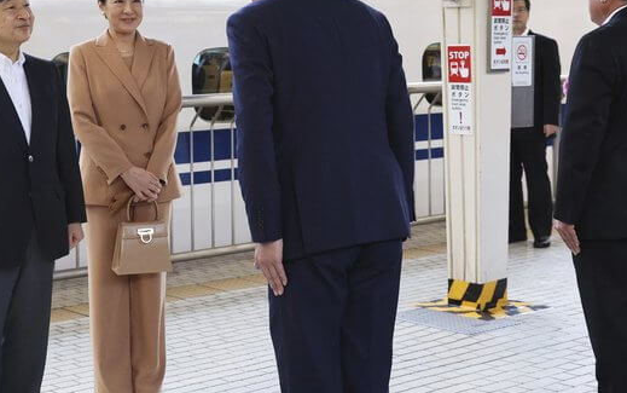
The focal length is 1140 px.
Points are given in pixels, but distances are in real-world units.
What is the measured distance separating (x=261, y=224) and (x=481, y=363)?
2.80 m

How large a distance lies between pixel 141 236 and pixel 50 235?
1.77 ft

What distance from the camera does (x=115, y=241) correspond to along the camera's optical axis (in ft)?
16.6

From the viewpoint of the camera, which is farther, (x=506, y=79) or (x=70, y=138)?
(x=506, y=79)

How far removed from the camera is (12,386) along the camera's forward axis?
446 cm

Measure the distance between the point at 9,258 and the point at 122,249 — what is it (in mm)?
651

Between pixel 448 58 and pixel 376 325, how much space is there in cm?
343

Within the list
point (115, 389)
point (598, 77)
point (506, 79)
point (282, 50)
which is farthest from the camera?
point (506, 79)

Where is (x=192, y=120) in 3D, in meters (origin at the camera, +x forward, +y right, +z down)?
(8.16, -0.86, -0.54)

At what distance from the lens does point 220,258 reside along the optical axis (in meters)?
9.09

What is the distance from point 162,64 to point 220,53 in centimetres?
334

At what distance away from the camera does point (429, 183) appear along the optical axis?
982 cm

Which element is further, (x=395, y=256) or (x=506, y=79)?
(x=506, y=79)

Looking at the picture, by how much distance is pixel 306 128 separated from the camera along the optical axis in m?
3.35

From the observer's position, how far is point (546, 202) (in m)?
9.14

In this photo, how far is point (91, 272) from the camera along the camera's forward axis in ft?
16.6

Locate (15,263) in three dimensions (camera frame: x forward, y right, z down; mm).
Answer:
(4314, -1136, 253)

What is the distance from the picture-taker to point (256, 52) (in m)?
3.30

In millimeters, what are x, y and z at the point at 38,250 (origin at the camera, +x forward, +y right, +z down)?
(4446, -1079, 213)

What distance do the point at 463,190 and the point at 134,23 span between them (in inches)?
96.5

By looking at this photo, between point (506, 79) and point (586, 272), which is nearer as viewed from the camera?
point (586, 272)

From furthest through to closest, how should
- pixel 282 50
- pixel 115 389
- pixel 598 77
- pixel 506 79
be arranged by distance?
1. pixel 506 79
2. pixel 115 389
3. pixel 598 77
4. pixel 282 50

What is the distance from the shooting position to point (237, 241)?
8632 mm
